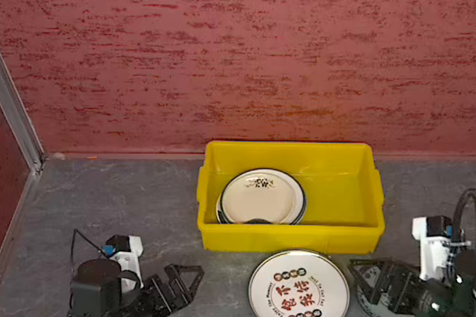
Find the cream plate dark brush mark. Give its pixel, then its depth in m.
(251, 195), 1.112 m
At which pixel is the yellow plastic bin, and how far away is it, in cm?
(344, 194), 115.0 cm
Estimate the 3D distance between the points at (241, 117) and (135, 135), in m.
0.27
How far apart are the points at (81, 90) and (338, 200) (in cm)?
62.0
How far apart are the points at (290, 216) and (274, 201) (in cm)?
5.7
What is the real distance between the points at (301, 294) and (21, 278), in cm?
56.6
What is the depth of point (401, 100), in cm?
115.3
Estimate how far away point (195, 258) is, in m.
1.06
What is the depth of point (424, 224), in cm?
73.4
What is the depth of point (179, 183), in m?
1.20
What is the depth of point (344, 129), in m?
1.23
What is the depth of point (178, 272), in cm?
77.5
